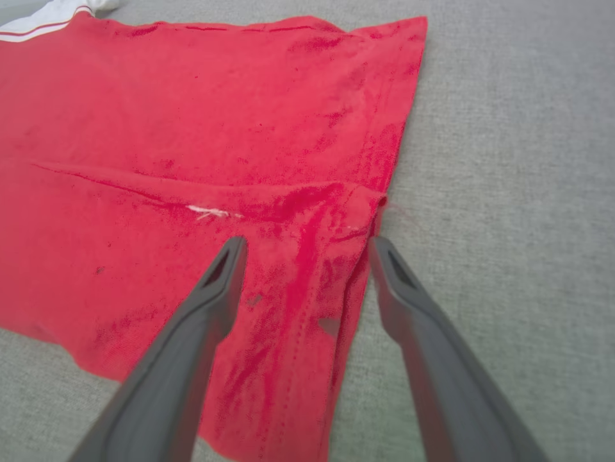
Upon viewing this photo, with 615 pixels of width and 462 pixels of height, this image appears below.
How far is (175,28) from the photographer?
23.7cm

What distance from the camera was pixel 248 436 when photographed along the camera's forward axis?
110mm

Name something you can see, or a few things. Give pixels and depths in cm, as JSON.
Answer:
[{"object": "garment", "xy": [152, 116], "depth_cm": 18.9}]

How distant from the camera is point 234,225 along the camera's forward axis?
14.5 cm

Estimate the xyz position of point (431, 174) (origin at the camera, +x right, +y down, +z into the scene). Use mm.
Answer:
(57, -27, 146)

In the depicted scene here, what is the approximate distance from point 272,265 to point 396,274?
0.059 meters

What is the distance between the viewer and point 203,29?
0.230 meters

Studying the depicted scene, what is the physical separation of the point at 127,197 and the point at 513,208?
0.184 m

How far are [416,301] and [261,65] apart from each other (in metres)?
0.179

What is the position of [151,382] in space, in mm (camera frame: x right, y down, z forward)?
(-31, 30, 61)

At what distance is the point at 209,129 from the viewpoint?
17.7 cm

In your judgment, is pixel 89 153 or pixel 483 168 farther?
pixel 89 153

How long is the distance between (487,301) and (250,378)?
9.5cm

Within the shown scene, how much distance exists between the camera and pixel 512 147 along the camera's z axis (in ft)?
0.482

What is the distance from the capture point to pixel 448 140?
15.3 cm

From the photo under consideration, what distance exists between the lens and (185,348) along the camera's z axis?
0.069 metres

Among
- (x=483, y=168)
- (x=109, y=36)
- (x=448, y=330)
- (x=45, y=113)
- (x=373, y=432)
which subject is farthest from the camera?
(x=109, y=36)
